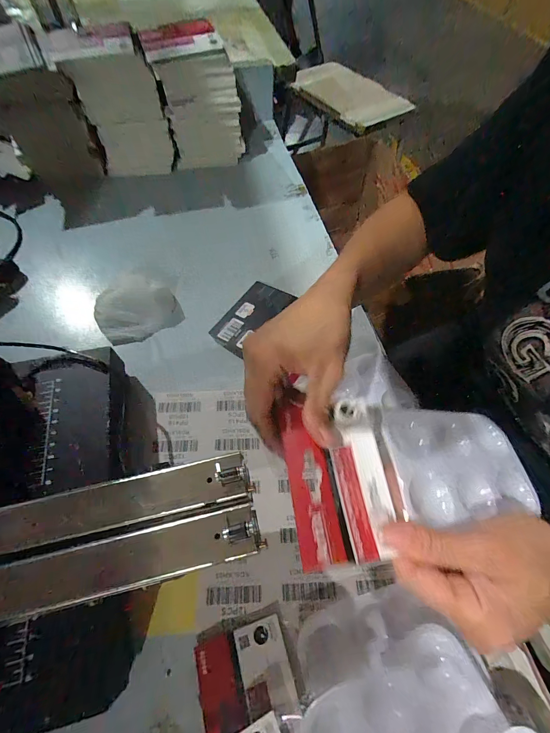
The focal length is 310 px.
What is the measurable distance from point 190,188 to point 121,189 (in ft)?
0.377

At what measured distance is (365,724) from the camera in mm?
195

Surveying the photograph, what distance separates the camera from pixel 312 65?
1.017 meters

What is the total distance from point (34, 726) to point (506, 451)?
35.9cm

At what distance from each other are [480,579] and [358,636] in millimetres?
117

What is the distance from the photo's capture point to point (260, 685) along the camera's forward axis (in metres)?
0.215

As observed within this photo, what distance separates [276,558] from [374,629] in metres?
0.085

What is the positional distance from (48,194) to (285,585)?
0.601 m

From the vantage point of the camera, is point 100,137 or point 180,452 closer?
point 180,452

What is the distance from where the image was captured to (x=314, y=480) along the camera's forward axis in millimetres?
198

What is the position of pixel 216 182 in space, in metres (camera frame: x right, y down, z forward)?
(-0.105, -0.329, 0.555)

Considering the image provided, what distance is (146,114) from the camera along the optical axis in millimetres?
455

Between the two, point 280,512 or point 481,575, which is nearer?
point 481,575

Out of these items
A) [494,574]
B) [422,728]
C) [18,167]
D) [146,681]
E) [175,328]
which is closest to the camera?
[494,574]

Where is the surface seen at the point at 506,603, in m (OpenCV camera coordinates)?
(0.114, 0.117, 0.154)

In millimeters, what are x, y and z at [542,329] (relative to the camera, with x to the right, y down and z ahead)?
(184, -25, 214)

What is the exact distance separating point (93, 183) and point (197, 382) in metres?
0.404

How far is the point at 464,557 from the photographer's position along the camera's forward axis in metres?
0.170

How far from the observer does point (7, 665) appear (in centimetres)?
18.7

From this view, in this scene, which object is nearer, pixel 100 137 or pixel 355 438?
pixel 355 438

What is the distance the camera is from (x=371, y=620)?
9.17 inches

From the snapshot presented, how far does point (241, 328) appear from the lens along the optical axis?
0.358m

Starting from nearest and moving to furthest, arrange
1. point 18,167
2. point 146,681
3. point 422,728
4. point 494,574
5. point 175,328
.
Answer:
point 494,574
point 422,728
point 146,681
point 175,328
point 18,167
